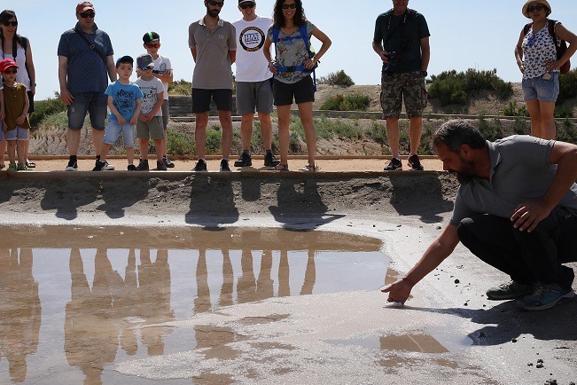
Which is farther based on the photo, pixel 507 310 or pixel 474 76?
pixel 474 76

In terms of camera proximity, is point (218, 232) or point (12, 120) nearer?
point (218, 232)

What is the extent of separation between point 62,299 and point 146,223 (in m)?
2.85

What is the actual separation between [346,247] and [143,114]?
3.54 meters

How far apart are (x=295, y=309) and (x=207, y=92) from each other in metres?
4.83

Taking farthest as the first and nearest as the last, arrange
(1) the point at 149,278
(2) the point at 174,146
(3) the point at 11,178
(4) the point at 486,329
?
(2) the point at 174,146 → (3) the point at 11,178 → (1) the point at 149,278 → (4) the point at 486,329

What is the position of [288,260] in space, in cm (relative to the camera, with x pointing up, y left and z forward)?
(-51, 0, 632)

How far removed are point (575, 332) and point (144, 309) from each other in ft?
7.73

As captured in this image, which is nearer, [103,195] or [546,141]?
[546,141]

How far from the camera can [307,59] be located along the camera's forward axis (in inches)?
345

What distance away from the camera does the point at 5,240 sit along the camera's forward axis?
7.14m

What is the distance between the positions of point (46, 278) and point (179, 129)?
12.9m

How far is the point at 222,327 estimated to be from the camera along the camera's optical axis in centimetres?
445

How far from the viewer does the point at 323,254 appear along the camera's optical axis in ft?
21.5

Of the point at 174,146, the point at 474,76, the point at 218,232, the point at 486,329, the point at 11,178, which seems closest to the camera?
the point at 486,329

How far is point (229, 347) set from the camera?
13.4ft

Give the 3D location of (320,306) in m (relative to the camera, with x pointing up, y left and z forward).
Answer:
(-0.66, -0.18, 4.85)

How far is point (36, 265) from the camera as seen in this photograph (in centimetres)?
614

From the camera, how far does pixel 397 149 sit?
8.99 meters

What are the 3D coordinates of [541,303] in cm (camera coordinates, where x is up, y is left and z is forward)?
(-58, -132, 442)

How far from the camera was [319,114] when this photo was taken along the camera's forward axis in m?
22.5

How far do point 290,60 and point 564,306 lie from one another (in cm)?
495

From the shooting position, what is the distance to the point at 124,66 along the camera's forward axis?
9.25 m
